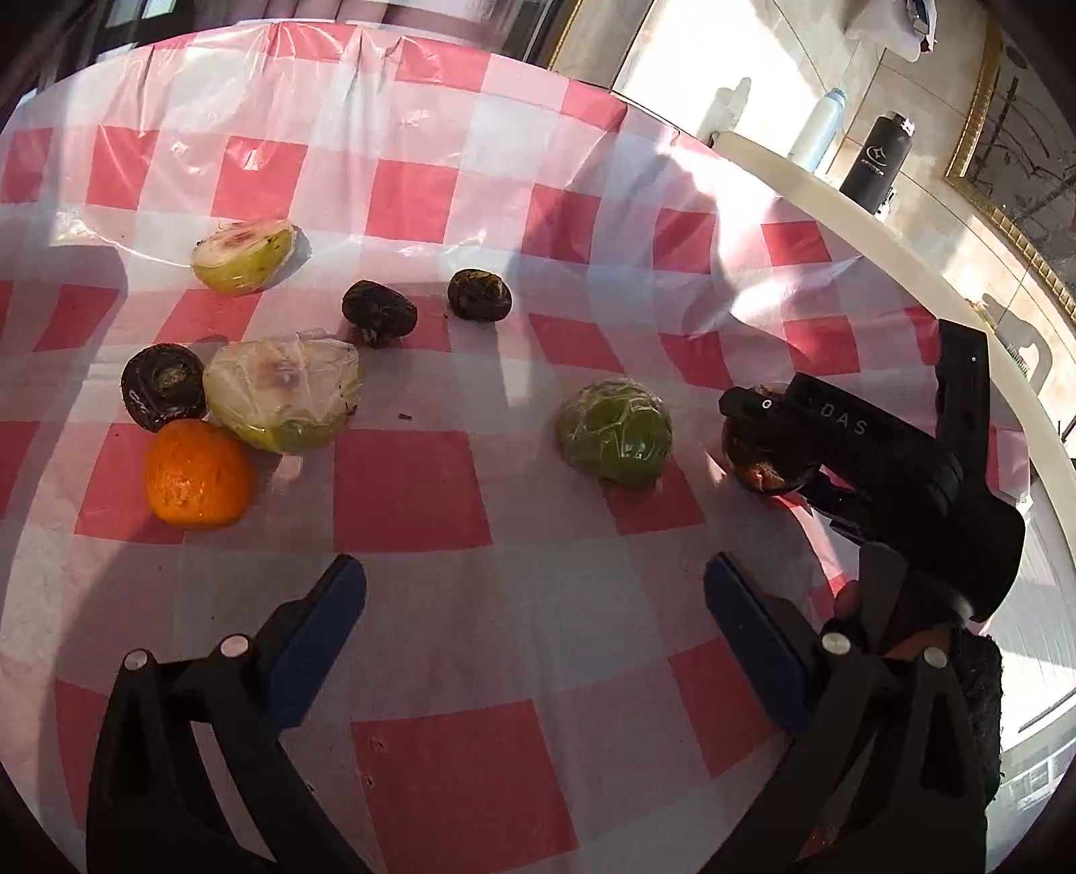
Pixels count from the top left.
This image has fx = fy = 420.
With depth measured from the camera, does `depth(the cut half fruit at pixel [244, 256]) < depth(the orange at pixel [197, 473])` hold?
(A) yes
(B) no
B

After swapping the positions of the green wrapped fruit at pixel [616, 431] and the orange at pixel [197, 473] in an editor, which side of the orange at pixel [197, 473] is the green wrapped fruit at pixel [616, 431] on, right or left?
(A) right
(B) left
B

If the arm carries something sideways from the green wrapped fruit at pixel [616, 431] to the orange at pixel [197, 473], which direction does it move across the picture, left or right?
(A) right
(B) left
B

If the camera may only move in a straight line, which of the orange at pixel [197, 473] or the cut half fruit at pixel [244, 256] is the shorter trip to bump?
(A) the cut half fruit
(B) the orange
B

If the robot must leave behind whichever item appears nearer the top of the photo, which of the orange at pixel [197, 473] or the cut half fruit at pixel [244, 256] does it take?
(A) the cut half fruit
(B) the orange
B

